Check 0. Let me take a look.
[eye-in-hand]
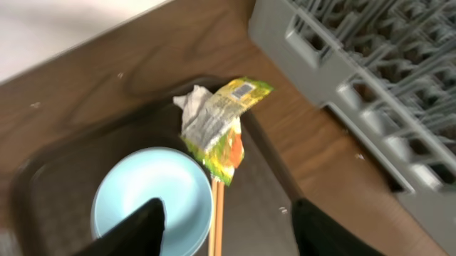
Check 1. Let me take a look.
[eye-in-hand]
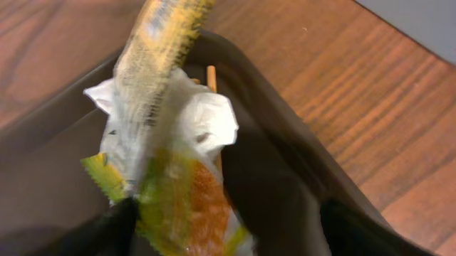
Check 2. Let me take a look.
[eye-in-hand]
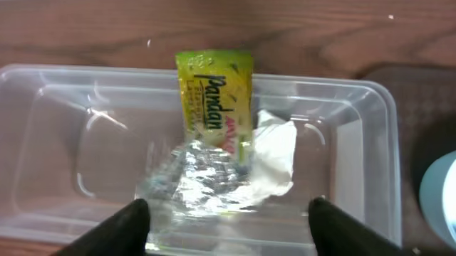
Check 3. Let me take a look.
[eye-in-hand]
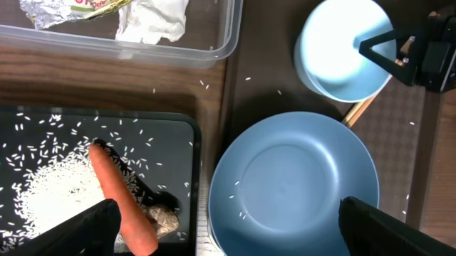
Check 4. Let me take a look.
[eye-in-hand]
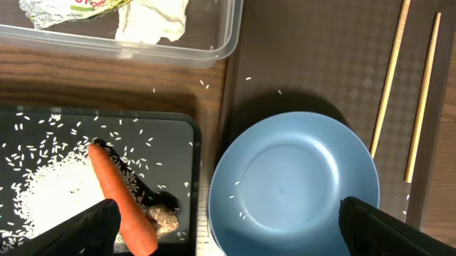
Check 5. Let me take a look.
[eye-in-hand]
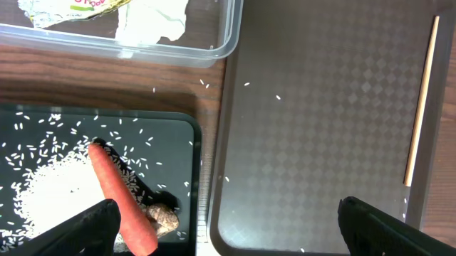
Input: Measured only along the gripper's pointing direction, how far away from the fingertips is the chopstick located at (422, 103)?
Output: 0.238m.
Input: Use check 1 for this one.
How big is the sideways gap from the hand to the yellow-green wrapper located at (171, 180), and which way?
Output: Left by 0.020m.
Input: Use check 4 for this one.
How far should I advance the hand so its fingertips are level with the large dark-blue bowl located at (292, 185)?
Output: 0.172m.
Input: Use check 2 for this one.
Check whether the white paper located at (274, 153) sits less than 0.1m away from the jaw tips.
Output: No.
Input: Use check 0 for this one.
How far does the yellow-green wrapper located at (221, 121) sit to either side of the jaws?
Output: Left by 0.009m.
